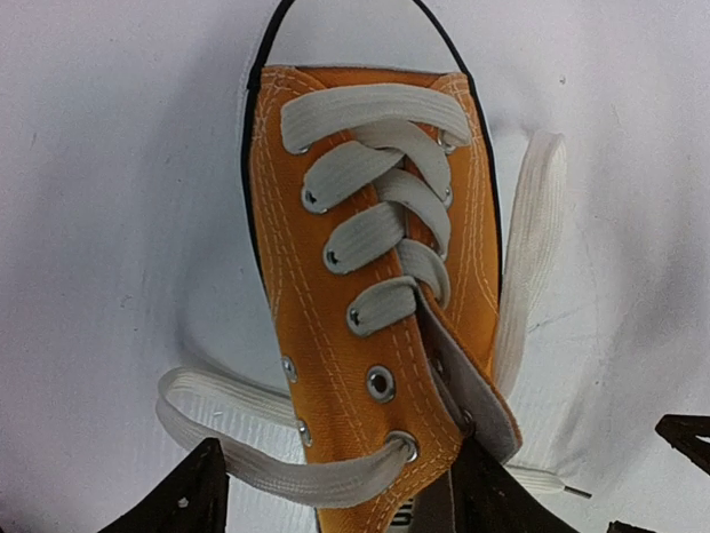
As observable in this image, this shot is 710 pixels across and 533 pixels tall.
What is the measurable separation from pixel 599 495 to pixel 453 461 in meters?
0.179

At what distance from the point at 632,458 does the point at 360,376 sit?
0.209 metres

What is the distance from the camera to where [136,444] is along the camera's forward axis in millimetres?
138

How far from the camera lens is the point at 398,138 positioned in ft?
0.314

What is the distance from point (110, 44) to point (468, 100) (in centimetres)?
15.1

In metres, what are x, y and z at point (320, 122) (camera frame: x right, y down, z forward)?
(-0.008, -0.035, 0.092)

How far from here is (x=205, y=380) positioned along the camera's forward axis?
5.56 inches

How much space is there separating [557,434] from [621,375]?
0.159ft

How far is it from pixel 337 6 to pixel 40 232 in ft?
0.484

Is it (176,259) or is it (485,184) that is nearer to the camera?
(485,184)

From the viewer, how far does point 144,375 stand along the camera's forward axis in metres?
0.138

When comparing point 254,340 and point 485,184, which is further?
point 254,340

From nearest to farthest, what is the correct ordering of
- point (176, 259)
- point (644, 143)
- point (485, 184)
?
point (485, 184), point (176, 259), point (644, 143)

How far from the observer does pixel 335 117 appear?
0.300ft

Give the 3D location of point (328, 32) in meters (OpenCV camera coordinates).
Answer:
(-0.007, -0.069, 0.101)

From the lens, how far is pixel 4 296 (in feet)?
0.413

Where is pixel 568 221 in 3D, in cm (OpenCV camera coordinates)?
(9.8, -2.0, 16.0)

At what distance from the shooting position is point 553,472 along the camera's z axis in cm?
16.7

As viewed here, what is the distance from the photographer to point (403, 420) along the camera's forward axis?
8.6 centimetres

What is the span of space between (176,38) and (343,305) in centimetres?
13.3

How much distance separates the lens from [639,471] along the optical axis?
17.9cm

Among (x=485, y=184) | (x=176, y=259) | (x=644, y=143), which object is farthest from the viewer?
(x=644, y=143)
